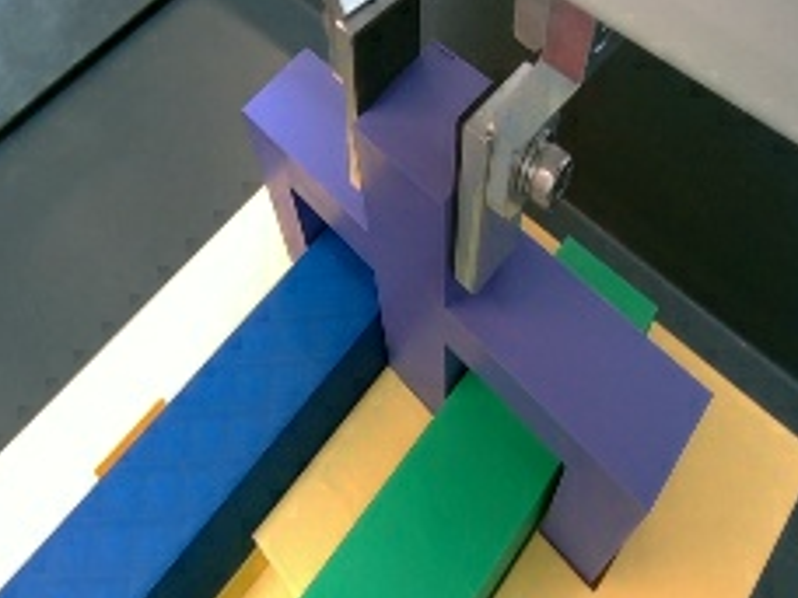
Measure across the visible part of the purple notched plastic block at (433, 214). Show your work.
True size ~ 15.8 cm
Edges: (303, 53), (656, 492)
Apparent size = sqrt((656 - 303)**2 + (492 - 53)**2) = 563 px
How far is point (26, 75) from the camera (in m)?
0.383
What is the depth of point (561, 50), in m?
0.105
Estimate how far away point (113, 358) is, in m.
0.232
